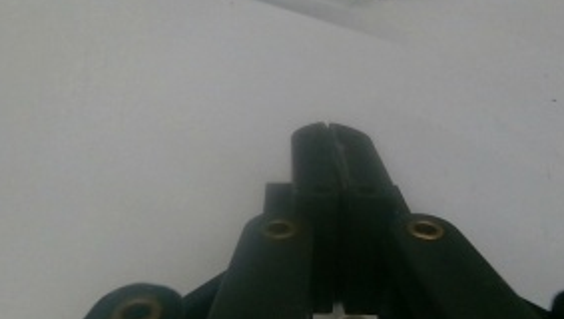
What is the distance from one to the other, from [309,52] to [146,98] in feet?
0.227

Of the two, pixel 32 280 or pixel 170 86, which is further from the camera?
pixel 170 86

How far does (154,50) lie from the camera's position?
0.193 meters

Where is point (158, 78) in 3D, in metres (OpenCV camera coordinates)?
(-0.051, -0.034, 0.181)

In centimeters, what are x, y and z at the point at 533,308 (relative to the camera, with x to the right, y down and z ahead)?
(3.5, 2.1, 6.1)

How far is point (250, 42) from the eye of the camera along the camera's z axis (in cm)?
18.9

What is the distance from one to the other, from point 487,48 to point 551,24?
32 millimetres

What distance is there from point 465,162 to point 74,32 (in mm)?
187

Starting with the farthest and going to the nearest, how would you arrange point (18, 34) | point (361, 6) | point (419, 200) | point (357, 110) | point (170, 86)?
1. point (18, 34)
2. point (361, 6)
3. point (170, 86)
4. point (357, 110)
5. point (419, 200)

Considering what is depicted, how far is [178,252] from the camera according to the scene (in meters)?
0.130

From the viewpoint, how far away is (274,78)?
17.2 cm

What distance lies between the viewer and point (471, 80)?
0.159m

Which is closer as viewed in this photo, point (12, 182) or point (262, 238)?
point (262, 238)

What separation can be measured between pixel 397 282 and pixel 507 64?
128 mm

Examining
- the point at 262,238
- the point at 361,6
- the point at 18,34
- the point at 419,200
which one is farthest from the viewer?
the point at 18,34

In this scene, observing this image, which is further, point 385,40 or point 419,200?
point 385,40

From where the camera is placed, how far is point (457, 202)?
128 mm

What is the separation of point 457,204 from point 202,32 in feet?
0.438

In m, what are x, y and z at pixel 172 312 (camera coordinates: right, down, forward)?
(-0.015, 0.021, 0.060)

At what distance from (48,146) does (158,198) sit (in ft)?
0.179

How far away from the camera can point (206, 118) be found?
0.163m

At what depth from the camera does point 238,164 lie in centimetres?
14.7

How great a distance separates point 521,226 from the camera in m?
0.121
